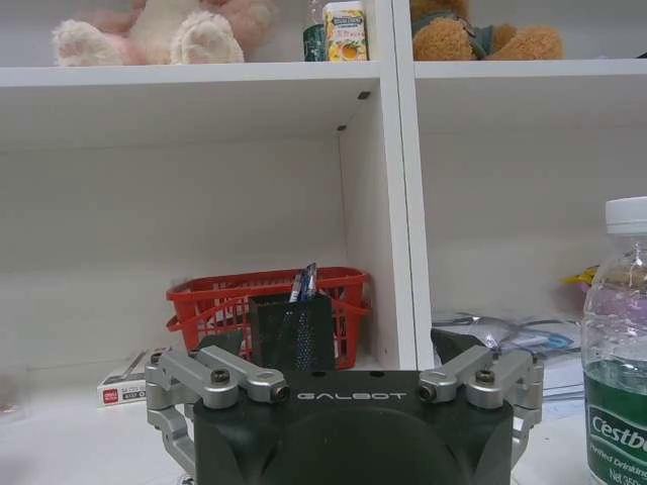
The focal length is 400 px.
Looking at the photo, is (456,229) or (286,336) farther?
(456,229)

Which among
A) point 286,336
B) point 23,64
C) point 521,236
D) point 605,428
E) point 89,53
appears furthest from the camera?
point 521,236

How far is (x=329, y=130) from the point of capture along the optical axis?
601 mm

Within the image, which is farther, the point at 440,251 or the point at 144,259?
the point at 440,251

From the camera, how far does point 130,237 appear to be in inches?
23.83

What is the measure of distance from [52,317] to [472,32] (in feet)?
2.43

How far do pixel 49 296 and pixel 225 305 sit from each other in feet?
1.10

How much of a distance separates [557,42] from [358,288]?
380 mm

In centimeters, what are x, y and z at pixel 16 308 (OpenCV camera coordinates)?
(-45.0, 9.4, 58.6)

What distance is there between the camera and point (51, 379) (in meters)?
0.54

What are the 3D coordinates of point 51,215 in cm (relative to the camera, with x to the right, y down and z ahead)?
(-40.1, -4.5, 58.9)

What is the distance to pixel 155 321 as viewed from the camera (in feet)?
2.01

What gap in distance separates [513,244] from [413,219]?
1.192 ft

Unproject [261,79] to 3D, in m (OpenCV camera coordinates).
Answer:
(-0.057, -0.165, 0.391)

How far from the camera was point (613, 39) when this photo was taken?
0.71 metres

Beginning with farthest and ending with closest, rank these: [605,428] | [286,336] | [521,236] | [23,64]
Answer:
1. [521,236]
2. [23,64]
3. [286,336]
4. [605,428]

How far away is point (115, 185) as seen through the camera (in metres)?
0.60

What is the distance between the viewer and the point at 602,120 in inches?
25.91

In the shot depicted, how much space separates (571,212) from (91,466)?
0.78 meters

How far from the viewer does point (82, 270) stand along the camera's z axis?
59.7 cm

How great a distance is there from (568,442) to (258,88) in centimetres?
41.6

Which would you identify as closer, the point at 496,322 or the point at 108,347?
the point at 496,322

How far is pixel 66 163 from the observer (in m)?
0.59
